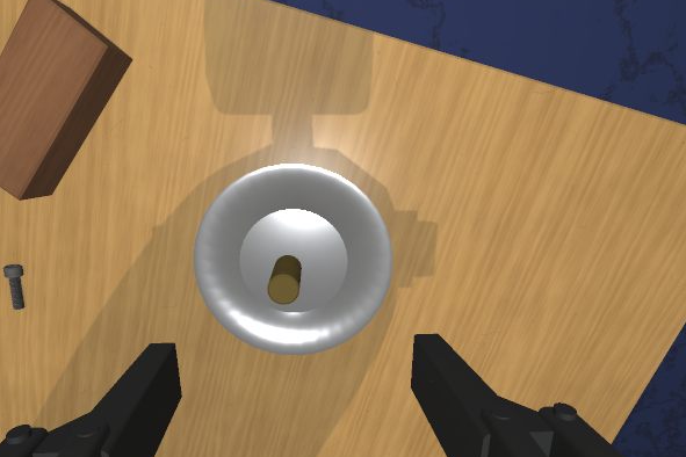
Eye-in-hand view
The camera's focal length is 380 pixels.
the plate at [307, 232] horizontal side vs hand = right
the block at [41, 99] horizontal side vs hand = left
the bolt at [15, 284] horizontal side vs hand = left
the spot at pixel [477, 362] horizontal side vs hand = right
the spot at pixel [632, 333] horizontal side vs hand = right
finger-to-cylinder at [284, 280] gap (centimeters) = 12.0
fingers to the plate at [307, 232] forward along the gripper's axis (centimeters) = 17.1
